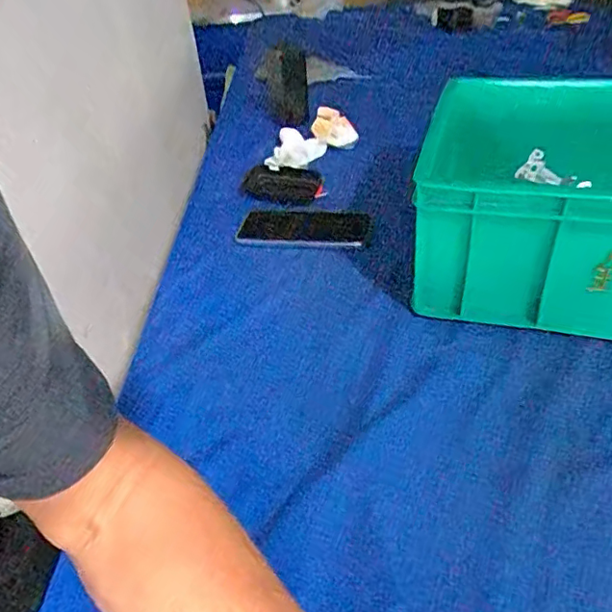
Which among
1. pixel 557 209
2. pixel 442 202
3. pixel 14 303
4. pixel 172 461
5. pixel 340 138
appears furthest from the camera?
pixel 340 138

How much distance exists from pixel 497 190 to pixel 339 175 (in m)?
0.37

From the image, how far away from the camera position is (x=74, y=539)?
1.035 ft

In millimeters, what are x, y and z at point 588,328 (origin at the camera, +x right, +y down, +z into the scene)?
(262, 21, 504)

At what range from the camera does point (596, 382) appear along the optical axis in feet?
1.55

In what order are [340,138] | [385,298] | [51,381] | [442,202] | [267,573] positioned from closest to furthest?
[51,381] → [267,573] → [442,202] → [385,298] → [340,138]

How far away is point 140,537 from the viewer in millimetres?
298

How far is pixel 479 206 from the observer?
0.45m

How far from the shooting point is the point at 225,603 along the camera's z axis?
0.27 m

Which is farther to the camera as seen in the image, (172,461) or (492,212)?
(492,212)

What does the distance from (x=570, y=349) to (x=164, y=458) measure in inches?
14.15

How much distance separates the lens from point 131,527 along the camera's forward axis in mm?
301

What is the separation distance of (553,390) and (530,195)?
0.18 meters

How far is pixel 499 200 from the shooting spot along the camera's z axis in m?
0.44

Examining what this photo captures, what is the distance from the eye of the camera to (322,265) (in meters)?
0.63

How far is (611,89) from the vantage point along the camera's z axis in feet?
2.08

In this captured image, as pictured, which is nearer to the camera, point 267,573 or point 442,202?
point 267,573

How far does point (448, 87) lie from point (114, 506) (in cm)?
66.0

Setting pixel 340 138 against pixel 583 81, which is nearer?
pixel 583 81

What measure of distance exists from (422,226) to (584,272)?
0.14 meters

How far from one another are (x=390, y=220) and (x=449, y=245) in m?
0.06

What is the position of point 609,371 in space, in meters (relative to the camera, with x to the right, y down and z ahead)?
(0.262, 0.057, 0.470)

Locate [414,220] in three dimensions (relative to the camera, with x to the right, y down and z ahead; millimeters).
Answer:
(100, -79, 501)
